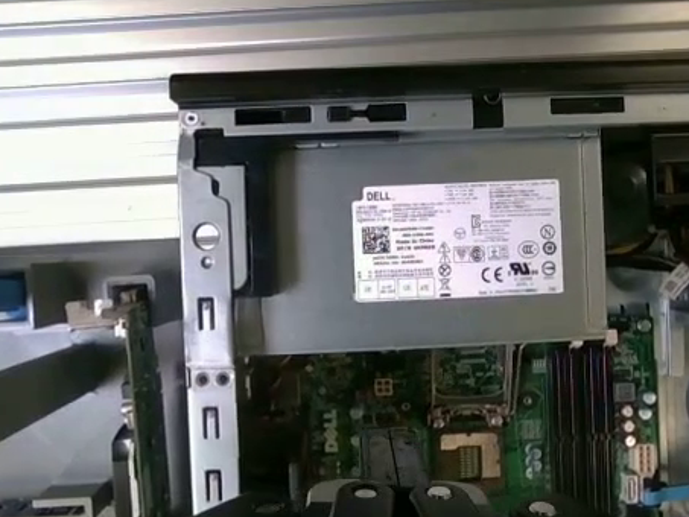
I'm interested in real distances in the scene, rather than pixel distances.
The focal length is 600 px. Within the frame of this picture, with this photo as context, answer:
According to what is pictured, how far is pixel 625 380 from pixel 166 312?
28.6 cm

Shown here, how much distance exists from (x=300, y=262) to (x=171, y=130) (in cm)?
19.9

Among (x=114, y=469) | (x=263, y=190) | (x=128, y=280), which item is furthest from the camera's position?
(x=128, y=280)

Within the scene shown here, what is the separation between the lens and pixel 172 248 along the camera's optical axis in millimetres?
377

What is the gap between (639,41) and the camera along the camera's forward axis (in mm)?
374

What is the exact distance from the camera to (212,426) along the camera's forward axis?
8.15 inches

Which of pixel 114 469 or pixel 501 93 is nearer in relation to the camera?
pixel 501 93

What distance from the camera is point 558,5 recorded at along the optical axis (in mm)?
375

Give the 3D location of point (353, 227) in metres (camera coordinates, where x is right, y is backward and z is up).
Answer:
(0.003, -0.222, 0.012)

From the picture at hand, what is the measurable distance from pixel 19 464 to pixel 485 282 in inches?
12.58

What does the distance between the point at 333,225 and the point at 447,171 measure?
47mm

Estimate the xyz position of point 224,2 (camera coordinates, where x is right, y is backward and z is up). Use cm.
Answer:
(-7.5, -37.7, 16.1)

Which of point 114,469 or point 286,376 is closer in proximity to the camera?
point 114,469

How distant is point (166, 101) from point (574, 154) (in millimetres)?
258

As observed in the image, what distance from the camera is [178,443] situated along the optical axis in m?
0.38

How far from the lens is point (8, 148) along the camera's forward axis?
0.38 meters

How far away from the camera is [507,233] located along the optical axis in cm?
22.3

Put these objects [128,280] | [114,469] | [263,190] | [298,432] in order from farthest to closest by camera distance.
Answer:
[298,432] → [128,280] → [114,469] → [263,190]

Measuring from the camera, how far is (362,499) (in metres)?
0.11

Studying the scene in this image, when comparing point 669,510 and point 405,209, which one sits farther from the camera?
point 669,510

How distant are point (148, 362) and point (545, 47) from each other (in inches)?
11.96

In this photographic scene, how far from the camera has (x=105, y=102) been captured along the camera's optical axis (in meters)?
0.38

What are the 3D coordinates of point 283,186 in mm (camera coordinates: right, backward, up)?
(-22, -222, 27)
